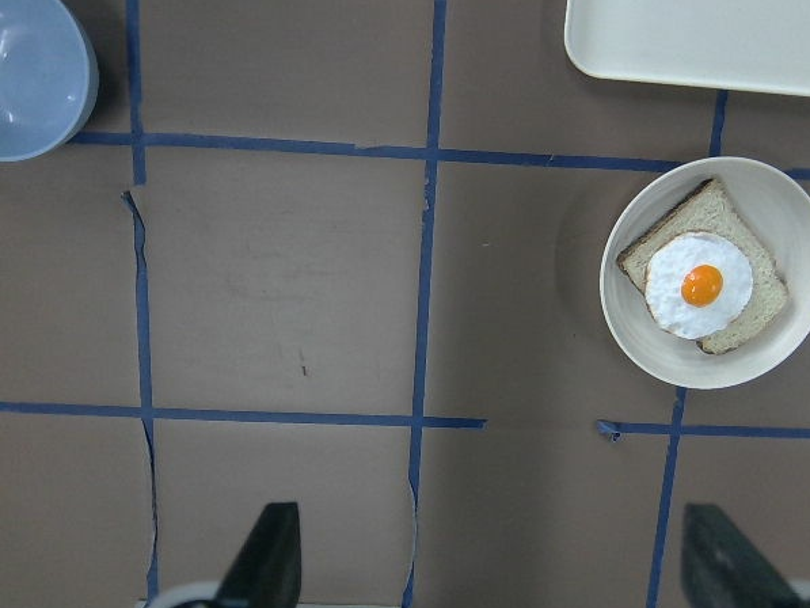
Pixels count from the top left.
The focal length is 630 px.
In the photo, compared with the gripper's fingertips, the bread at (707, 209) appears higher.
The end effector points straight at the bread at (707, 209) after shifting 21.3 cm to the right and 8.8 cm up.
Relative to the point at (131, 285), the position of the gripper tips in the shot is lower.
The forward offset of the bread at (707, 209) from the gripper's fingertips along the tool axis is 37.6 cm.
